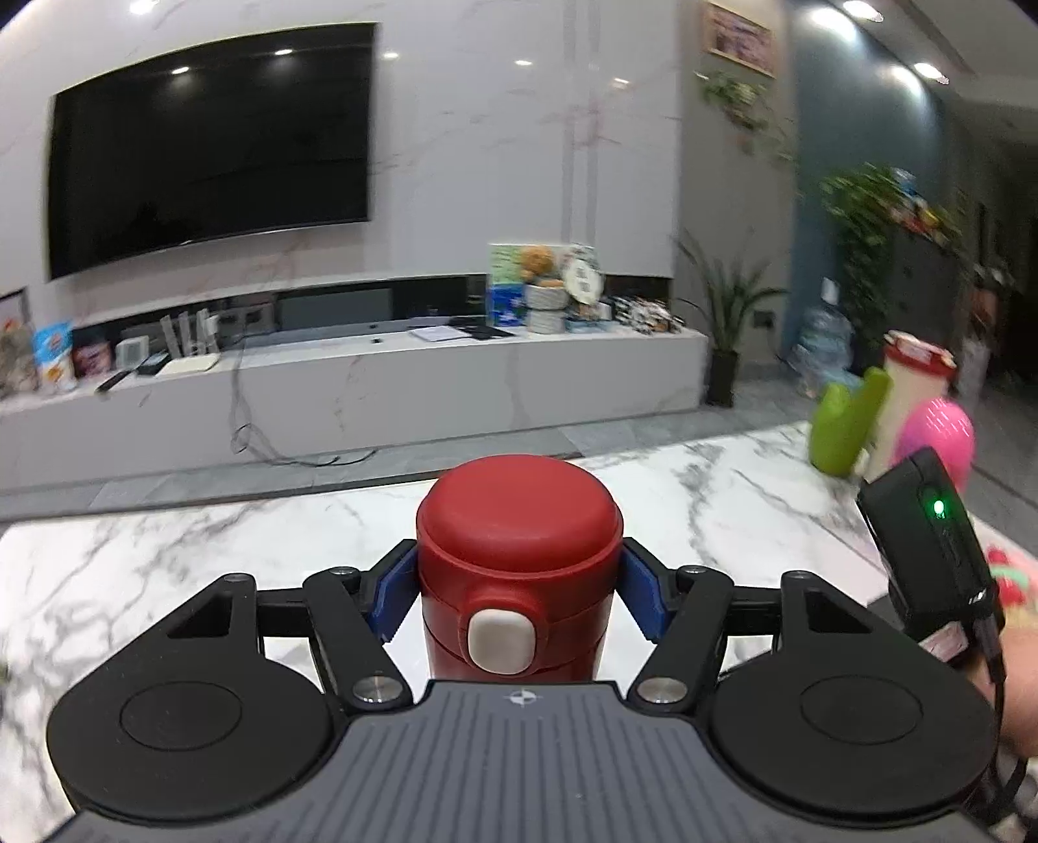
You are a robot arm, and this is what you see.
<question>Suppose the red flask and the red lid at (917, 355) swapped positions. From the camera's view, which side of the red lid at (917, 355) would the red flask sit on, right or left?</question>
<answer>Right.</answer>
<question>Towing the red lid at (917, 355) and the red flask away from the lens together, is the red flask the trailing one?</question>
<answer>Yes.</answer>
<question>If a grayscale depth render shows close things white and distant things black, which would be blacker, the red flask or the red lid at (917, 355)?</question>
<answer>The red lid.</answer>
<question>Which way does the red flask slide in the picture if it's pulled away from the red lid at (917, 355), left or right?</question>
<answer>Left.</answer>
